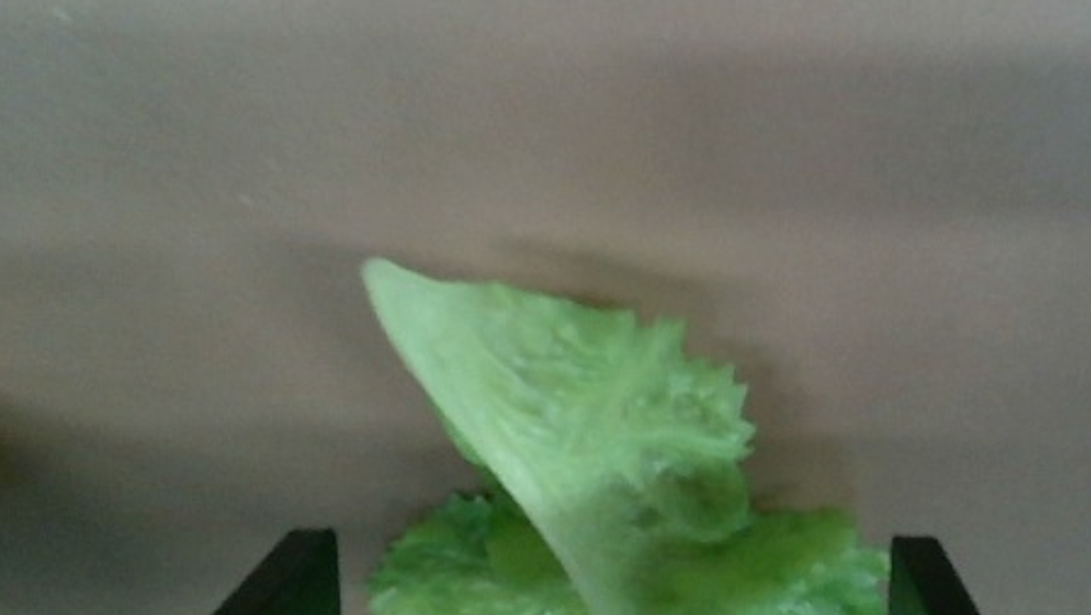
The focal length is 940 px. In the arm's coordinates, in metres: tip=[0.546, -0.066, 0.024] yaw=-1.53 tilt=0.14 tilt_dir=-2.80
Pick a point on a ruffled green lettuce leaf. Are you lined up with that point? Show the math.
Ruffled green lettuce leaf: at (606, 604)
Going straight down, the gripper lands at: (621, 557)
Offset right in the image ≈ -0.003 m
Offset up in the image ≈ -0.008 m
Image right, in the arm's axes = (cos(yaw), sin(yaw)) = (cos(-1.53), sin(-1.53)) = (0.041, -0.999)
Image up, in the arm's axes = (-sin(yaw), cos(yaw)) = (0.999, 0.041)
Move = offset right × image right + offset up × image up = -0.003 × (0.041, -0.999) + (-0.008) × (0.999, 0.041) = (-0.008, 0.003) m
New position = tip + move = (0.546, -0.066) + (-0.008, 0.003) = (0.538, -0.063) m
Distance to move = √((-0.008)² + 0.003²) = 0.009 m
Lined up (within 0.02 m)? 0.009 < 0.02, so yes
